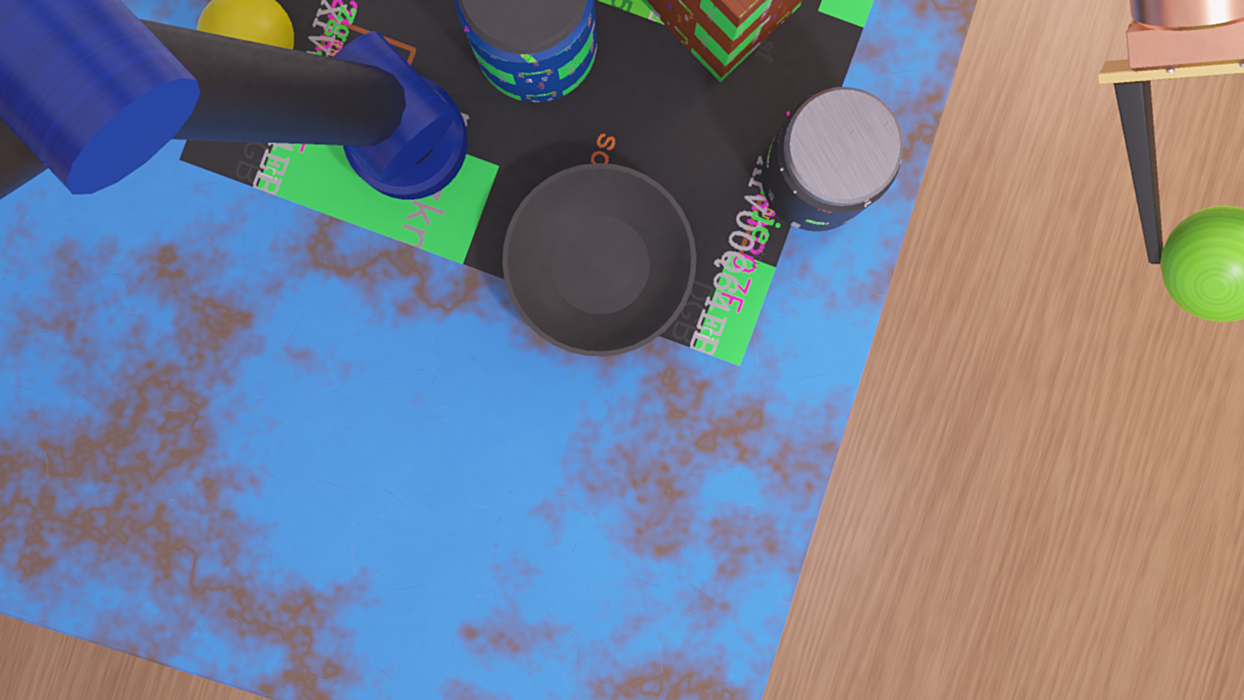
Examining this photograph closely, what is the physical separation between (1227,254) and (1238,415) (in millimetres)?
993

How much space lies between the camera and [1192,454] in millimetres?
1683

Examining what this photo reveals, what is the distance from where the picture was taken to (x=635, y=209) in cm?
92.8

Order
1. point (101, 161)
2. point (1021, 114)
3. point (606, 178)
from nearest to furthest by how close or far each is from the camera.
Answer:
point (101, 161), point (606, 178), point (1021, 114)

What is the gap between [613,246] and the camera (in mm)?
936

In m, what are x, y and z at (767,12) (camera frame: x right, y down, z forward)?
(0.081, -0.187, 0.847)

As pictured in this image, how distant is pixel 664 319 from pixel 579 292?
6.1cm

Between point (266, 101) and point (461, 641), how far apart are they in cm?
42.5

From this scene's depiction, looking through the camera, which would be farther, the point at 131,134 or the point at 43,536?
the point at 43,536

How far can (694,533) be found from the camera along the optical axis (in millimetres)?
935

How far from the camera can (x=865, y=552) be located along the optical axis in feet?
5.515

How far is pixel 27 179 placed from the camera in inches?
21.57

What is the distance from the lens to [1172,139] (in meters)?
1.693

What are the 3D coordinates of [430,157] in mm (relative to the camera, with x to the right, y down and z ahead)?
(-114, -114, 906)

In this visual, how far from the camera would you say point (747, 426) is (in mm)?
937

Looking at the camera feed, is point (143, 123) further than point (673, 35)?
No

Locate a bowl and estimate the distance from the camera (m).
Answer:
(599, 259), 0.936 m

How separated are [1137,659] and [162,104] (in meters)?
1.442
